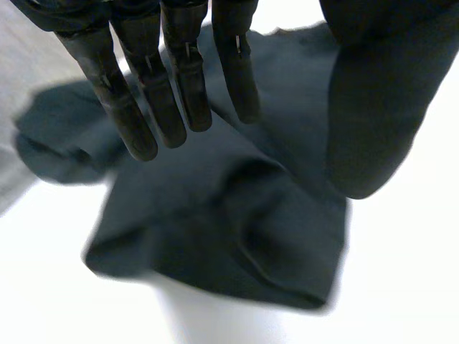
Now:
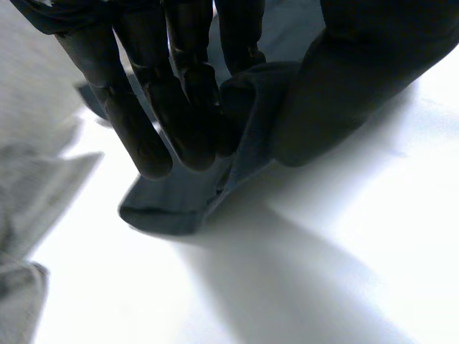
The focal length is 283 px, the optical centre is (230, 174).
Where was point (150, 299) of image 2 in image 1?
[78, 288]
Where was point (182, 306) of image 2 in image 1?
[108, 297]
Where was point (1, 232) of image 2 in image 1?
out of view
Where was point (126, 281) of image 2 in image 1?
[56, 269]
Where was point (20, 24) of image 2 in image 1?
out of view
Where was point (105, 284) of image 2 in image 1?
[33, 271]
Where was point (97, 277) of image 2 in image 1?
[27, 264]
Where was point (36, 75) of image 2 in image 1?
out of view
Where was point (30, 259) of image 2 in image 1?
out of view
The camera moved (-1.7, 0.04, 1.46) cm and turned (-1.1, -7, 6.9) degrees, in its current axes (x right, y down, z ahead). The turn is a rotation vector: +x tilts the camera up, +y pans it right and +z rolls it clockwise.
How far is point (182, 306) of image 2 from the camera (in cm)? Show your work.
Match in image 1: (108, 297)
Lens distortion: small
Without the rotation = (108, 297) rotated by (1.1, 7, -6.9) degrees = (162, 297)
Disparity in x = 162 - 182 = -20 px
Pixels from centre = 162 - 230 = -68 px
Depth = (focal length * move right - pixels from centre * move ahead) / disparity = (283 * (-1.7) - (-68) * 1.46) / (-20) = (-481.1 - (-99.28)) / (-20) = -381.82 / (-20) = 19.1 cm
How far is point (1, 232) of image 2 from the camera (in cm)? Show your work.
Match in image 1: out of view, so can't triangulate
Depth by eye ~ 34.6 cm
